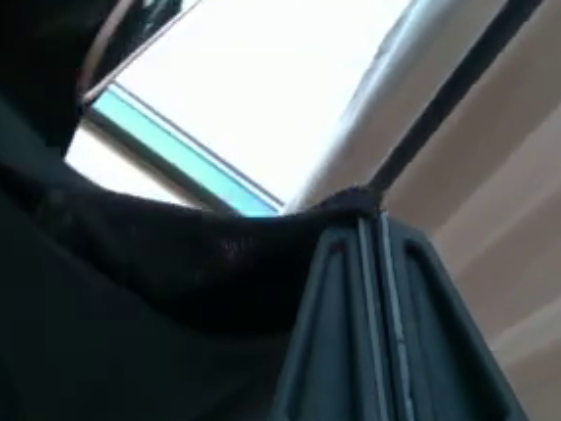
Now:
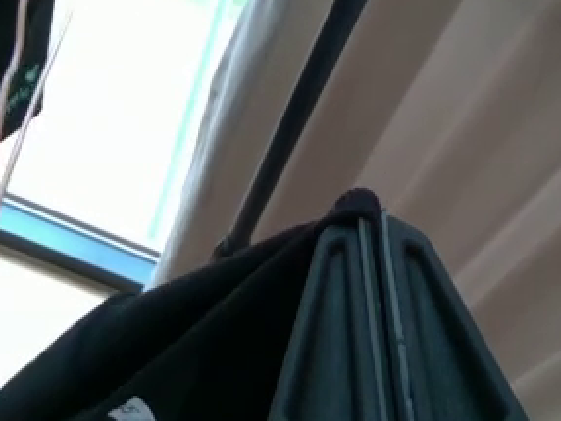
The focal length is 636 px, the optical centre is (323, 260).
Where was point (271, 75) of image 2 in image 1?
[446, 39]
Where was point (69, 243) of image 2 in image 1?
[206, 172]
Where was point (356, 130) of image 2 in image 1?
[516, 113]
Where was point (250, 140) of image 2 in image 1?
[407, 101]
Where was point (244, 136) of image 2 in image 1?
[402, 96]
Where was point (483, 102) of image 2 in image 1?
out of view
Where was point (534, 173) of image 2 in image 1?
out of view
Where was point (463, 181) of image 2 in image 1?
out of view
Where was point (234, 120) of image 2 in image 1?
[396, 78]
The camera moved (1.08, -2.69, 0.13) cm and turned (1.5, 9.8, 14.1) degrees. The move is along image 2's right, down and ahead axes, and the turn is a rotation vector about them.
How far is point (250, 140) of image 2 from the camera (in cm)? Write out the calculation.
Match in image 1: (407, 101)
Lens distortion: small
With the camera's turn undone = (407, 101) rotated by (-1.5, -9.8, -14.1) degrees = (260, 117)
Disparity in y = 117 - 140 = -23 px
Pixels from centre = 117 - 260 = -143 px
Depth = (focal length * move down - pixels from centre * move ahead) / disparity = (636 * (-2.69) - (-143) * 0.13) / (-23) = (-1710.84 - (-18.59)) / (-23) = -1692.25 / (-23) = 73.6 cm
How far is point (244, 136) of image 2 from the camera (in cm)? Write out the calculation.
Match in image 1: (402, 96)
Lens distortion: small
With the camera's turn undone = (402, 96) rotated by (-1.5, -9.8, -14.1) degrees = (254, 113)
Disparity in y = 113 - 136 = -23 px
Pixels from centre = 113 - 260 = -147 px
Depth = (focal length * move down - pixels from centre * move ahead) / disparity = (636 * (-2.69) - (-147) * 0.13) / (-23) = (-1710.84 - (-19.11)) / (-23) = -1691.73 / (-23) = 73.6 cm
